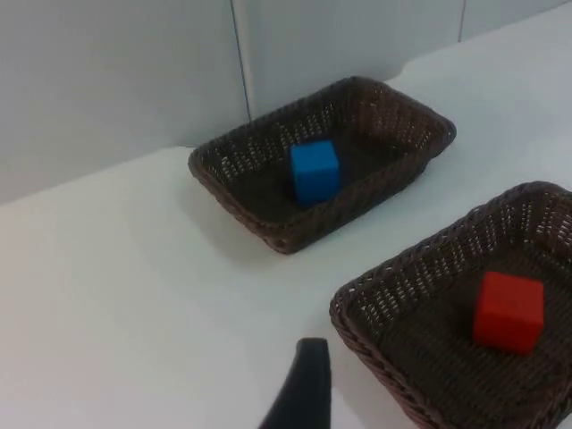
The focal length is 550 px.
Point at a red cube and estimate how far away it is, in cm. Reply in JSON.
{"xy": [509, 315], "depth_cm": 47.4}
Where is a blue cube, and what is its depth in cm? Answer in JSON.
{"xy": [315, 160], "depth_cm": 63.6}
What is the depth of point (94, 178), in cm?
76.3
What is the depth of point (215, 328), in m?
0.564
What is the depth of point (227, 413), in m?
0.496
